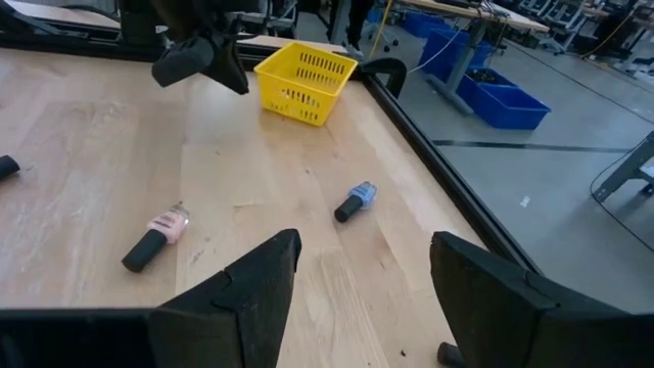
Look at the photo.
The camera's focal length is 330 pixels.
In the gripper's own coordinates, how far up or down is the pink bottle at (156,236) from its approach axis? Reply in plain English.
It's 0.067 metres down.
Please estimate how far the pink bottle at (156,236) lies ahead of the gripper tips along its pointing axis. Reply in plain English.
Approx. 0.125 metres.
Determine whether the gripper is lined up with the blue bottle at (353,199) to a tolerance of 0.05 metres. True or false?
false
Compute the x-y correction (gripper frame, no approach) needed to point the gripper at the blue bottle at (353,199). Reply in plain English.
Shift 0.014 metres right and 0.074 metres down.
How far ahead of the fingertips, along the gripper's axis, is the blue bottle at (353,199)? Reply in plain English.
Approximately 0.213 metres.
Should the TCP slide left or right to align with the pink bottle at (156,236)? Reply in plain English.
Confirmed: left.
